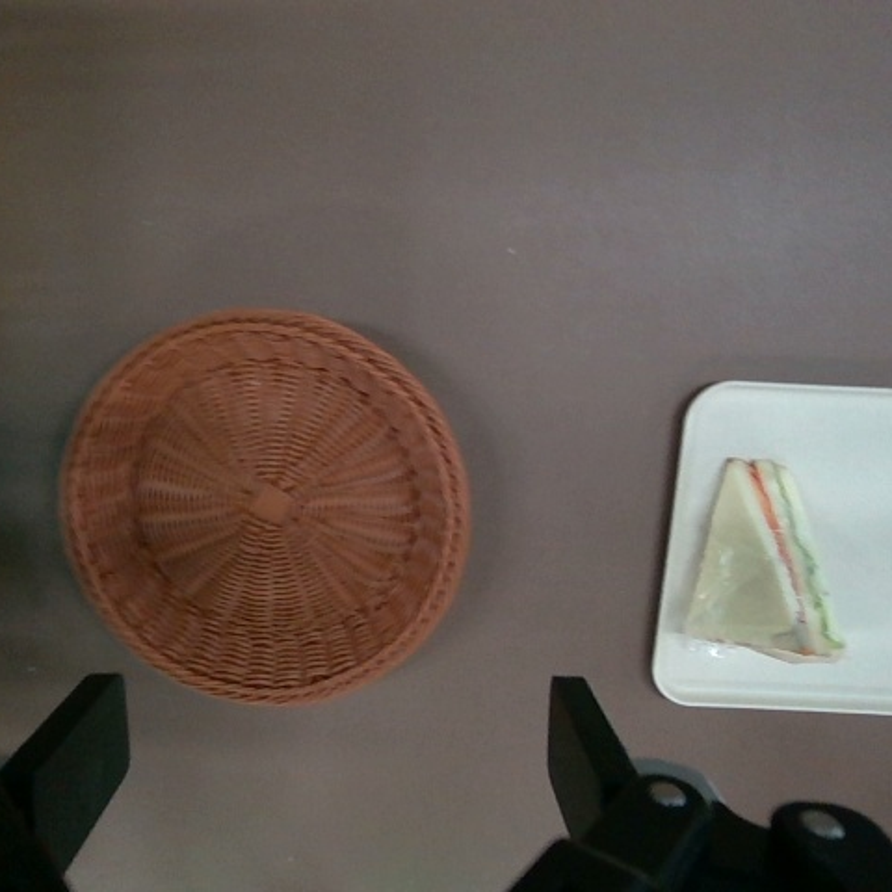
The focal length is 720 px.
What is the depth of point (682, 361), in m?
0.54
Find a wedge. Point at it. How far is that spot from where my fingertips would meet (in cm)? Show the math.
Where the fingertips would meet: pixel (343, 686), depth ≈ 16.3 cm
Wedge: pixel (764, 567), depth ≈ 56.6 cm
Forward = object depth − fingertip depth = 56.6 − 16.3 = 40.3 cm
Right of the fingertips ≈ 30.2 cm
Down from the fingertips ≈ 3.6 cm
Straight-line distance = √(forward² + right² + down²) = √(40.3² + 30.2² + 3.6²) = 50.5 cm
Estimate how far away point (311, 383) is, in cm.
53.8
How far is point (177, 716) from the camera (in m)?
0.61
